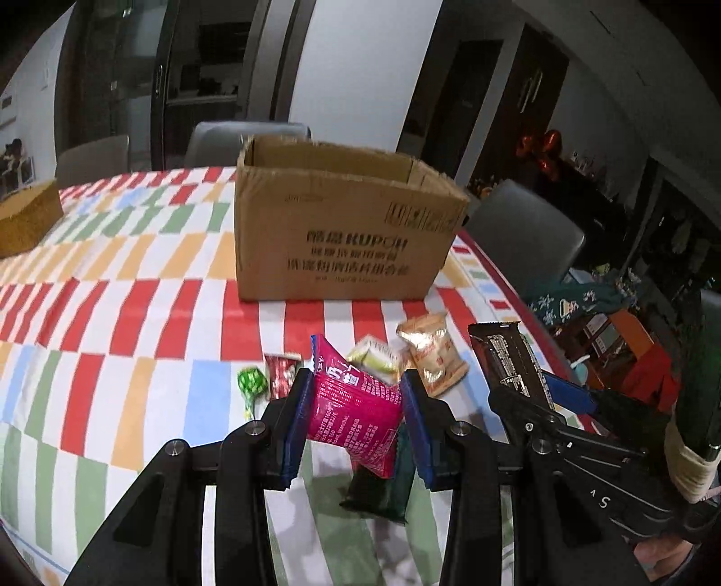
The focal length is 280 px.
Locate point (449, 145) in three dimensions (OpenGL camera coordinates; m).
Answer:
(1.048, 1.831, -2.635)

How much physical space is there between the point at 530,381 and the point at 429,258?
0.19 meters

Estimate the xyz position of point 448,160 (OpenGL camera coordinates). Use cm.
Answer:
(102.6, 163.8, -267.9)

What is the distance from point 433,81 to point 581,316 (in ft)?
11.79

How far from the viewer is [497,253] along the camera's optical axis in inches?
30.99

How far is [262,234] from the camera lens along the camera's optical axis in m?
0.23

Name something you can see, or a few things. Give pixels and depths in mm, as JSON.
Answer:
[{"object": "green lollipop", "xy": [251, 383], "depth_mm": 206}, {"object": "red candy", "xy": [280, 377], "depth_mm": 220}, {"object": "dark green packet", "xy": [383, 492], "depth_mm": 176}, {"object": "gold biscuit packet", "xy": [433, 356], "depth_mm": 258}, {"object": "open cardboard box", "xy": [343, 230], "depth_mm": 252}, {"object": "pale green packet", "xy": [376, 361], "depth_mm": 247}]

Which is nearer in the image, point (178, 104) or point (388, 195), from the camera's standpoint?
point (388, 195)

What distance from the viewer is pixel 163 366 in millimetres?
211

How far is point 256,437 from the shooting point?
0.07 meters

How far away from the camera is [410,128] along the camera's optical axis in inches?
122.13

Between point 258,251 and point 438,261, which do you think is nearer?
point 258,251

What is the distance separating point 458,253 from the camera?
19.36 inches

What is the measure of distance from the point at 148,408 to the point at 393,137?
1.53 metres

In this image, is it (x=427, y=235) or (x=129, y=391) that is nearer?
(x=129, y=391)

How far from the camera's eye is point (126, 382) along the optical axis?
0.607 ft

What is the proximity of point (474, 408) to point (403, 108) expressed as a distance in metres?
1.46

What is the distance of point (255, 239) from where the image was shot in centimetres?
23.5
